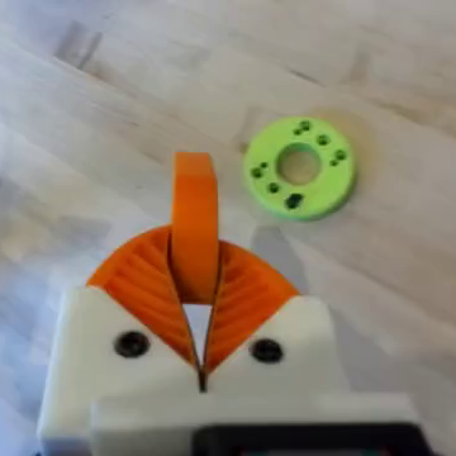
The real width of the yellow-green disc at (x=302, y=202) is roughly 4 inches.
